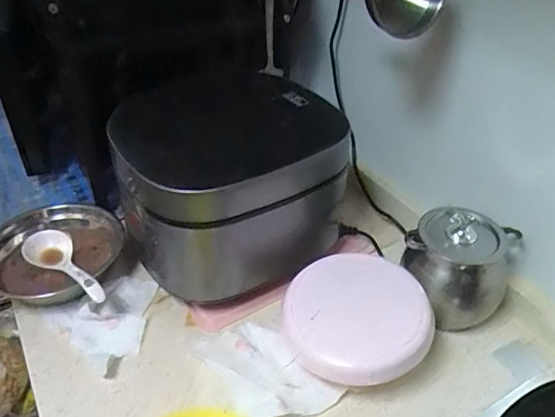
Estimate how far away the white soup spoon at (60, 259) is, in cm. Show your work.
Opposite edges: (22, 245), (105, 295)
Real span parallel to the image plane ≈ 13.7 cm
Span in pixels = √((105 - 22)² + (295 - 245)²) = 97 px
Focal length ≈ 500 px
Distance = focal length × real span / span in pixels = 500 × 13.7 / 97 = 70.6 cm
